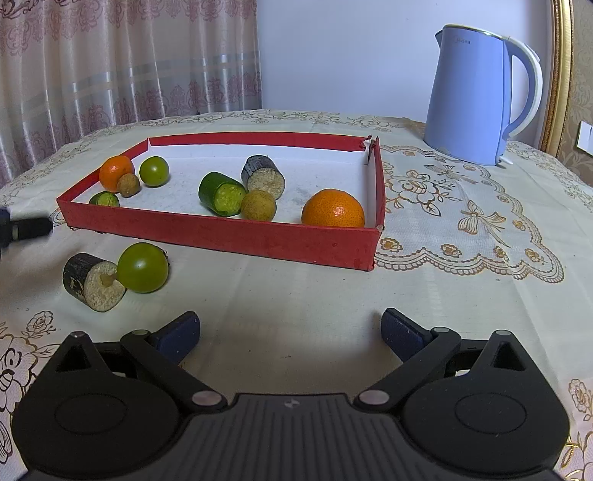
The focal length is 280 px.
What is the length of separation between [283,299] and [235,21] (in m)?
1.371

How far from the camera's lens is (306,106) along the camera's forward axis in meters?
1.182

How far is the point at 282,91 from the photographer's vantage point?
1.208 metres

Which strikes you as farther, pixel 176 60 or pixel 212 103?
pixel 212 103

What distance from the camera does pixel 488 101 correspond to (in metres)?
0.336

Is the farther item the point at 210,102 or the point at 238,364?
the point at 210,102

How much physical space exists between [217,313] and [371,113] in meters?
1.099

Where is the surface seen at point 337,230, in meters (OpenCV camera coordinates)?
(0.025, -0.006, 0.173)

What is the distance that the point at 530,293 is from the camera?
166mm

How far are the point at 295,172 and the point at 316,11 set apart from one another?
3.446 ft

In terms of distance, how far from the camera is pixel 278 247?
19.2 centimetres

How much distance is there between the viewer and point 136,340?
0.256 ft

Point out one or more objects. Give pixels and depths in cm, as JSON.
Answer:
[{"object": "dark cut cylinder", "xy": [92, 282], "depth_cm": 14.3}, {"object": "red tray", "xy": [232, 234], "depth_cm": 19.1}, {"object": "blue kettle", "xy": [481, 95], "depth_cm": 33.6}, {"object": "embroidered cloth", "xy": [465, 221], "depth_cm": 24.4}, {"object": "bigger orange", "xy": [332, 209], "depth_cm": 18.3}, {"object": "curtain", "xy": [103, 61], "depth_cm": 65.6}]

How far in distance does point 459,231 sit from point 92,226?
34.7 centimetres

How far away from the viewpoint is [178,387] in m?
0.058

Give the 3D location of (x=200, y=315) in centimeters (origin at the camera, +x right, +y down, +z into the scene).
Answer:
(-5.7, 4.5, 16.1)

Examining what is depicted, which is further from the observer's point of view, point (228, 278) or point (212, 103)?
point (212, 103)

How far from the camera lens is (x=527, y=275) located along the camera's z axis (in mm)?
182
